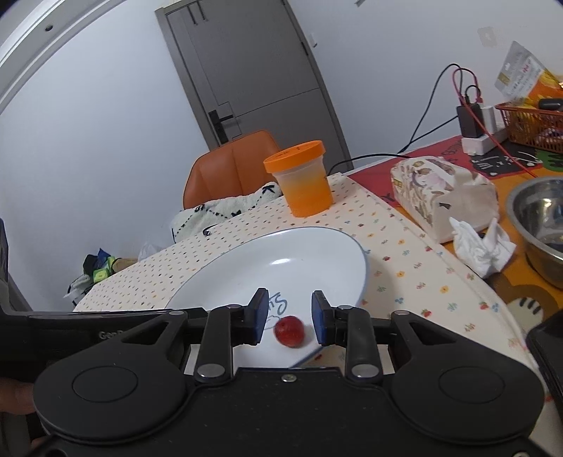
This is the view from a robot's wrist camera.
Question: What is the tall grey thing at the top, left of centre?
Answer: It is a closed door.

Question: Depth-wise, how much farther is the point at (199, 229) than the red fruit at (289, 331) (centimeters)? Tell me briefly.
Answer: Depth difference is 71.5 centimeters.

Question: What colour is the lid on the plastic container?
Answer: Orange

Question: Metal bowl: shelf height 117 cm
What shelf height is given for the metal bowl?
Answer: The shelf height given for the metal bowl is 117 cm.

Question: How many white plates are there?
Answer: There is one white plate.

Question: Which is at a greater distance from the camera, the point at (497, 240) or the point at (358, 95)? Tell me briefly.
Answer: Looks like the point at (358, 95).

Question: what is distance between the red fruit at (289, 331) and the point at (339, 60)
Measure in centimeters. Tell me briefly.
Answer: Best guess: 146.0 centimeters.

